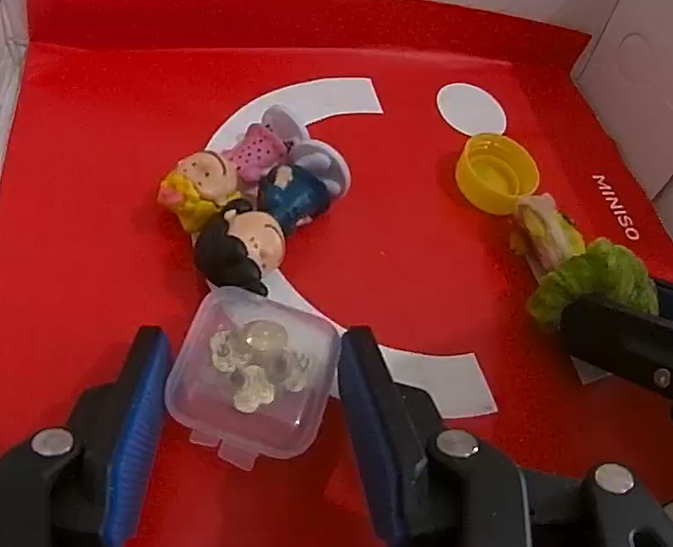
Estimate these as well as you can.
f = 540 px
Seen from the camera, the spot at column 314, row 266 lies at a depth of 15.4 cm.
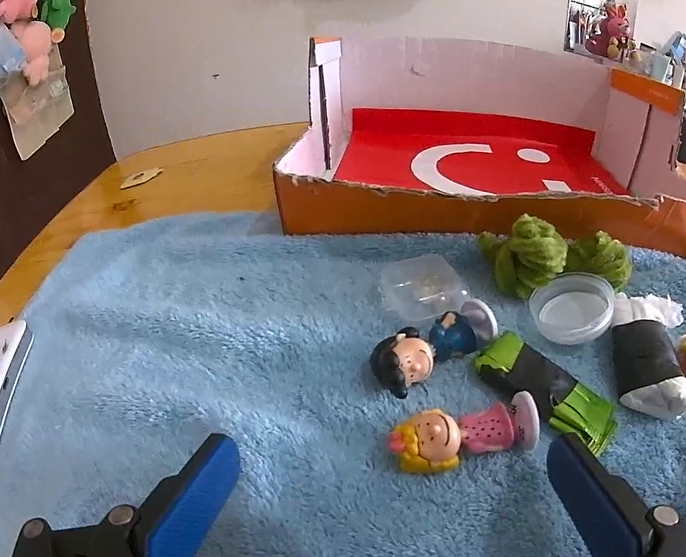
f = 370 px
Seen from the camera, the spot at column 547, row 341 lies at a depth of 14.4 cm.
